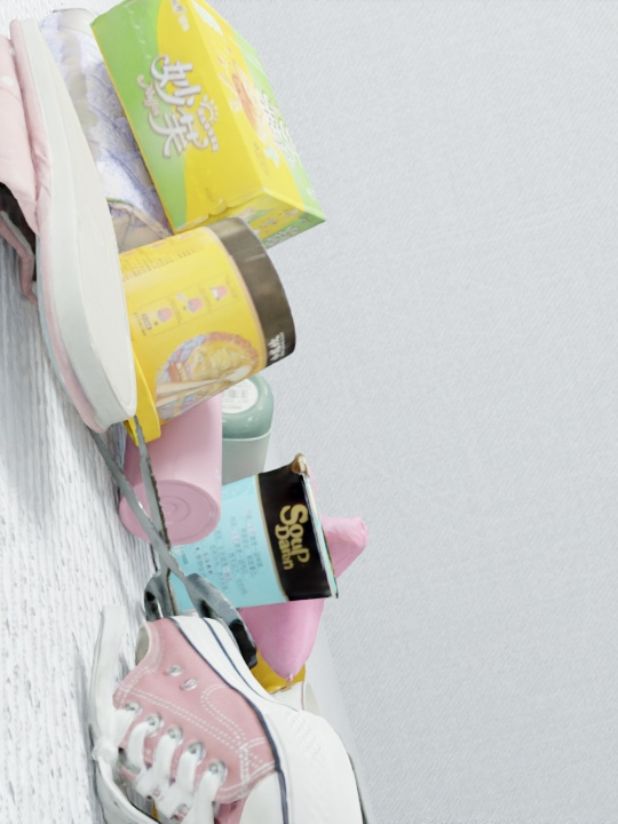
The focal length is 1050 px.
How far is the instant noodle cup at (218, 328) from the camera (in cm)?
64.2
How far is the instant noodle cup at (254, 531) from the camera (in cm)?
76.5
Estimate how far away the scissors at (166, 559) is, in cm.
62.0
